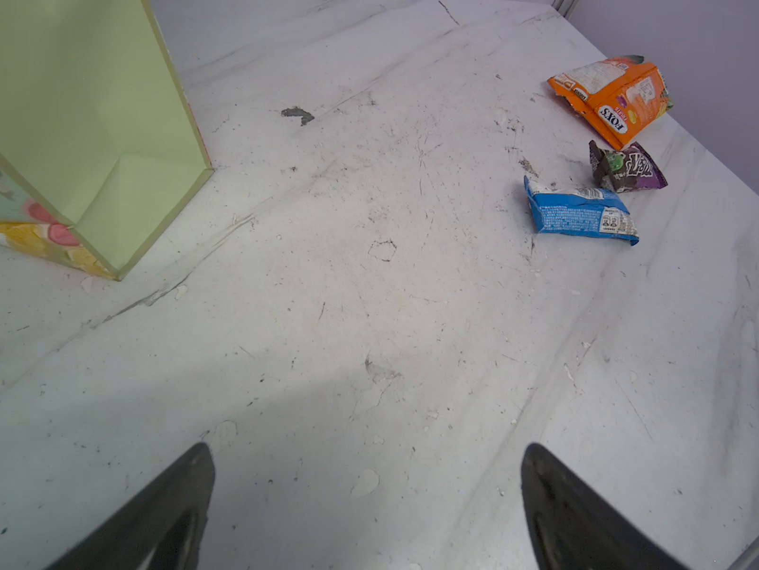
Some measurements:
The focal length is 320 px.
> In the camera image, does the small blue packet seen at 589,212 fail to be on the gripper's right?
Options: yes | no
no
> Does the right half of the photo contain less or more of the dark bar wrapper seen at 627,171 than the left half?
Options: more | less
more
> Facing the lens head-on, would the dark bar wrapper be off to your right or left?
Options: right | left
left
